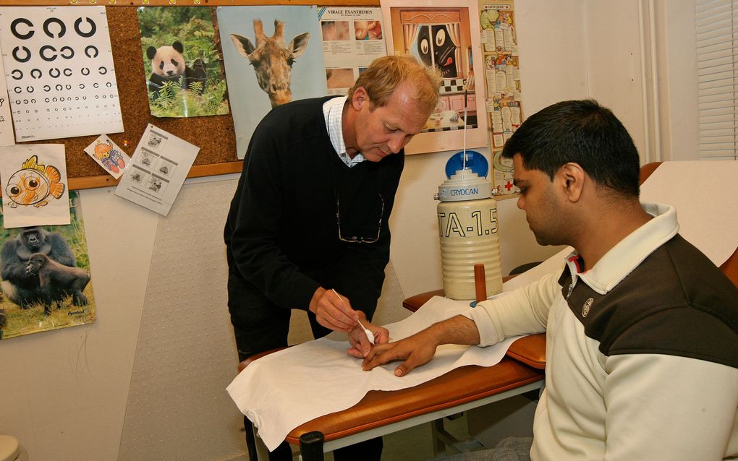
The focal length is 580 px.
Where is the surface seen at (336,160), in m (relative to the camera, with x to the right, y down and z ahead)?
(-0.09, -0.19, 1.59)

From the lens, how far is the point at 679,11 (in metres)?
2.30

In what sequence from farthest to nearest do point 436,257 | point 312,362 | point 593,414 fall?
point 436,257 > point 312,362 > point 593,414

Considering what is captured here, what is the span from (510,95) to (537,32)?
0.33 metres

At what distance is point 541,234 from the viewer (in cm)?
110

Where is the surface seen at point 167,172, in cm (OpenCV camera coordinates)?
(-72, -21, 207)

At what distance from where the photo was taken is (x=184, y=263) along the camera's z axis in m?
2.14

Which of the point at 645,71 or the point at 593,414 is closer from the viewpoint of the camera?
the point at 593,414

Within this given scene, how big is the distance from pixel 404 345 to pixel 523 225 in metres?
1.54

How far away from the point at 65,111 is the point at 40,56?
0.19 m

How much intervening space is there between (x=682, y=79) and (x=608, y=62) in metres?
0.37

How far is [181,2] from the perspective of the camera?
6.68ft

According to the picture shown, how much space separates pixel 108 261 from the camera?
2.04 meters

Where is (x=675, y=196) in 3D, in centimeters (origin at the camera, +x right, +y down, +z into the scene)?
(92, -10, 174)

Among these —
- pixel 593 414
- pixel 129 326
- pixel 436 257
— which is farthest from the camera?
pixel 436 257

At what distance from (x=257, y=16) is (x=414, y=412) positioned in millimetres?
1622

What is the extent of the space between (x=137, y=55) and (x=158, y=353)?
1.07m

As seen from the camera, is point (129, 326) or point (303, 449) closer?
point (303, 449)

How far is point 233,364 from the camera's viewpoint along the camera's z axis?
88.0 inches

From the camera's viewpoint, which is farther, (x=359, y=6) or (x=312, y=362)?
(x=359, y=6)

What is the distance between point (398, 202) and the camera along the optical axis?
247 centimetres

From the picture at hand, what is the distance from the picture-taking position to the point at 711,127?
2293 mm

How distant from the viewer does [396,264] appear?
2.49 metres
